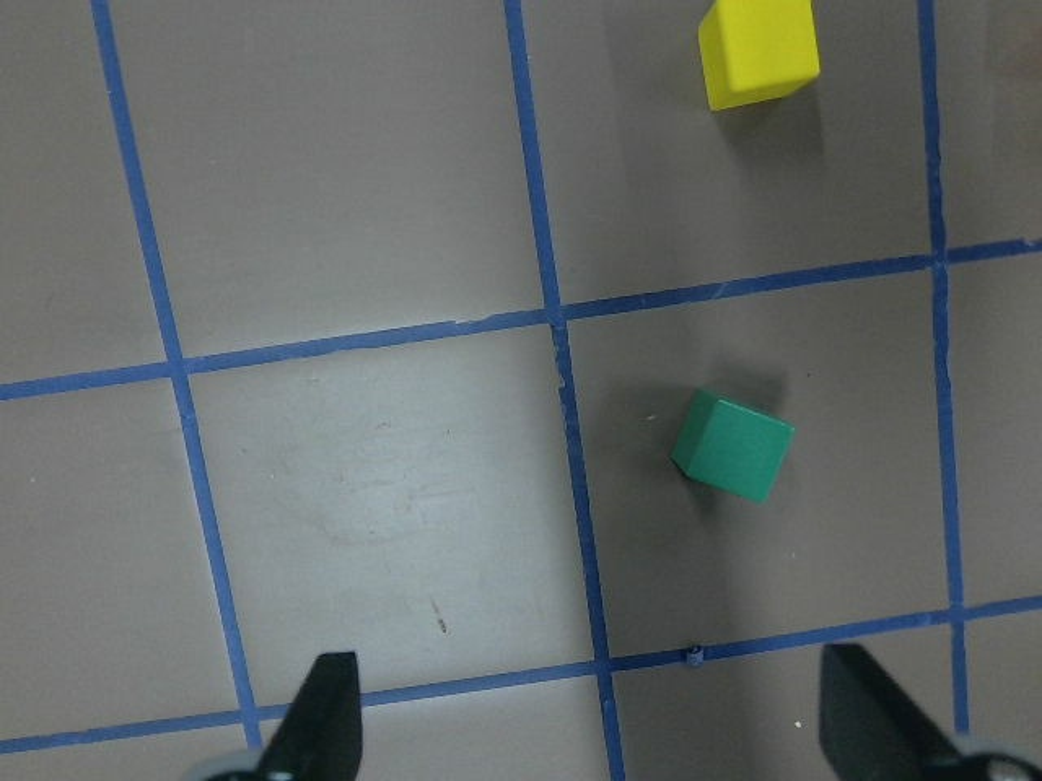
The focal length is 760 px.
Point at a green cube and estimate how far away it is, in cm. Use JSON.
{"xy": [731, 443], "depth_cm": 44.1}
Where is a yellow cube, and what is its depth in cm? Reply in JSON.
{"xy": [759, 49], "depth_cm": 40.8}
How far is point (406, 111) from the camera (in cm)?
44.6
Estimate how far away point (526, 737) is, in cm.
53.4
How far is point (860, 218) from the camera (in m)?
0.466
